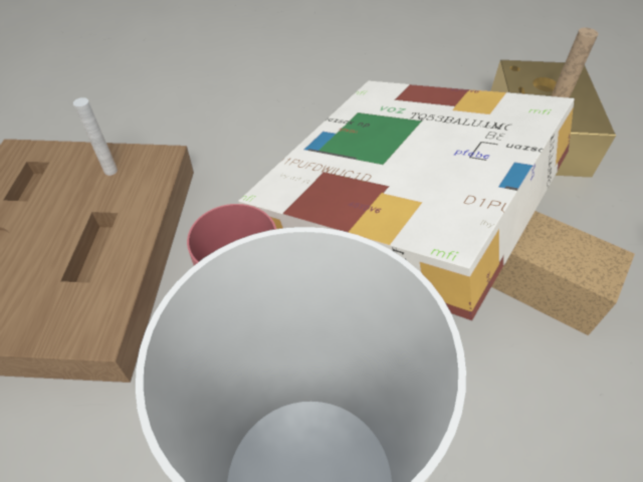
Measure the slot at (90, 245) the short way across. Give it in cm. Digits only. 1.9
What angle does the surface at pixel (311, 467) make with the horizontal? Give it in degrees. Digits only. 0
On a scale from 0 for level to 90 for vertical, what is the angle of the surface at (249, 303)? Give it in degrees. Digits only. 90
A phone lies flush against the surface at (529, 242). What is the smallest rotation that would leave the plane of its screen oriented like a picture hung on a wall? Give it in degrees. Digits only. 90
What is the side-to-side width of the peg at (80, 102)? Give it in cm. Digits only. 0.9
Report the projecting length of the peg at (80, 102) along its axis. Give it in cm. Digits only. 6.1
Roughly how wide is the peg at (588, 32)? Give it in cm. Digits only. 1.3
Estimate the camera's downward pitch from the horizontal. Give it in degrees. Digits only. 51
